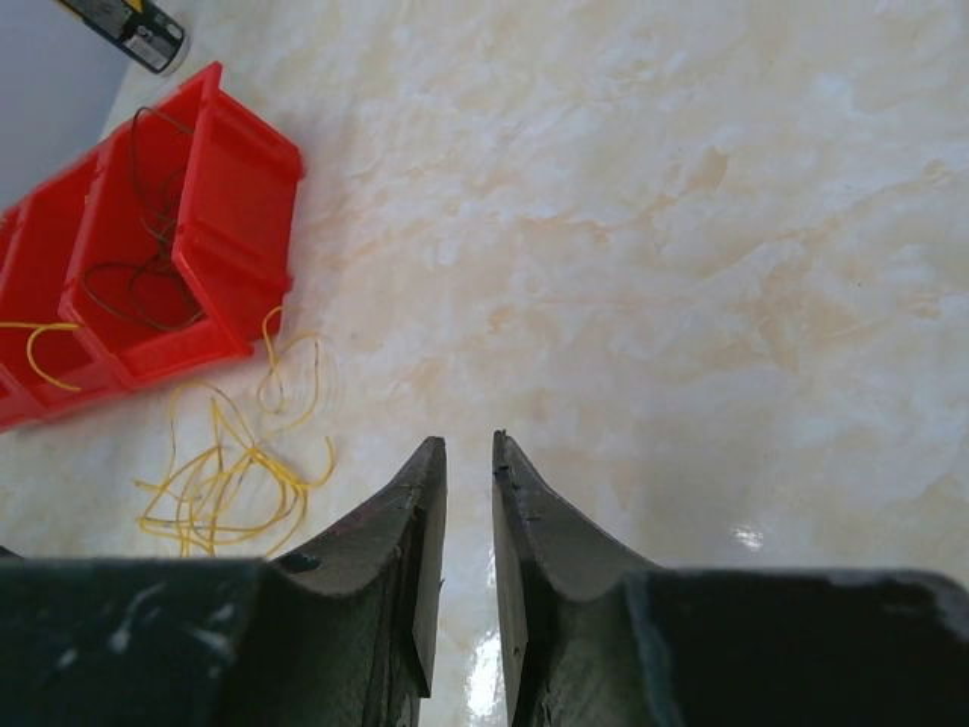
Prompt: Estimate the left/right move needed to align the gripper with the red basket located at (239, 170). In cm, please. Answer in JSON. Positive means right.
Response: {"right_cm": -14.6}

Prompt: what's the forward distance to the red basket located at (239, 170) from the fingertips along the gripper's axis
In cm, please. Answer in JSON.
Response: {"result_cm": 24.8}

